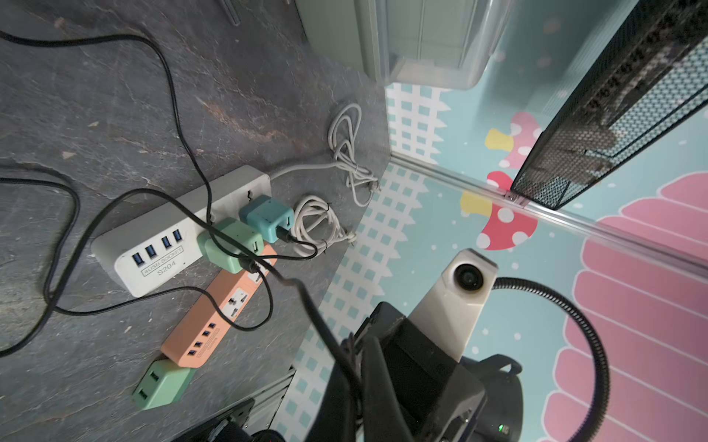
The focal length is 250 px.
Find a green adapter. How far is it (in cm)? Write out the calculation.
Location: (163, 384)
Endpoints: (145, 374), (180, 396)
Span in the image = √((180 − 145)² + (396 − 374)²) = 41 px
Actual span ≈ 4.8 cm
Distance = focal length × actual span / span in the image = 250 × 4.8 / 41 = 29.3 cm
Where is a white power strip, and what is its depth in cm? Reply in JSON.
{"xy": [148, 249], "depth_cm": 20.0}
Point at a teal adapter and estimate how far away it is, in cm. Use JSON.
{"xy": [264, 214], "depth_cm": 26.8}
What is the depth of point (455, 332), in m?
0.203
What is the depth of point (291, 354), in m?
0.668
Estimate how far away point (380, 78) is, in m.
0.277
